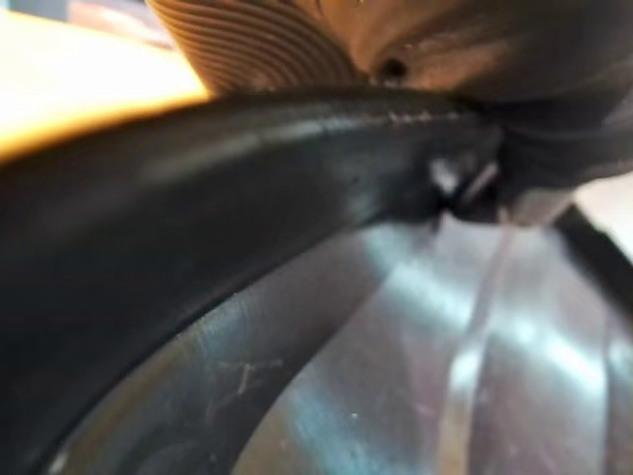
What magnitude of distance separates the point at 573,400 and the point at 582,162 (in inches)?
3.27

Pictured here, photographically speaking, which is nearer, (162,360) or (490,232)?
(162,360)

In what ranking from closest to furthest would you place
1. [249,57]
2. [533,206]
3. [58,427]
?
[58,427] → [249,57] → [533,206]

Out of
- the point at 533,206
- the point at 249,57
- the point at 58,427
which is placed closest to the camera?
the point at 58,427

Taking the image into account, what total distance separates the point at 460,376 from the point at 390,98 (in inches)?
3.20

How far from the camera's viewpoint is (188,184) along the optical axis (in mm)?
32

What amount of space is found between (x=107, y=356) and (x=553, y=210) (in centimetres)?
12.1

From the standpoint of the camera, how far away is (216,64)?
0.225 feet

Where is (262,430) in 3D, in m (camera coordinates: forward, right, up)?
(0.062, -0.013, -0.038)

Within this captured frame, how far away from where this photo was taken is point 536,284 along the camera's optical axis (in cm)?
12.2

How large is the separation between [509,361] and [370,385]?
5.9 cm

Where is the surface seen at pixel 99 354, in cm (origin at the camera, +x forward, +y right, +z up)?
(3.4, -2.5, -1.2)

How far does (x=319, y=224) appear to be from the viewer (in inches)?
2.00

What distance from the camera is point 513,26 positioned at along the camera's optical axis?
4.2 centimetres

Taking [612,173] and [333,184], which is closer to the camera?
[333,184]

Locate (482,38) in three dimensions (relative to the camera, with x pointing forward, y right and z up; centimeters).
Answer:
(4.5, 2.4, 3.1)

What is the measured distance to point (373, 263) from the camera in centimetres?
8.3

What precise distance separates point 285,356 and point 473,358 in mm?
66

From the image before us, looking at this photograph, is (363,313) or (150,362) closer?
(150,362)

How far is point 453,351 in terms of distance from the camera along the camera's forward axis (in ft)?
0.30

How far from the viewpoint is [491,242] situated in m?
0.11

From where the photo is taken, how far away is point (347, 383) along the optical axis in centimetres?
7.2

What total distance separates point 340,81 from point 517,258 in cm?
10.5
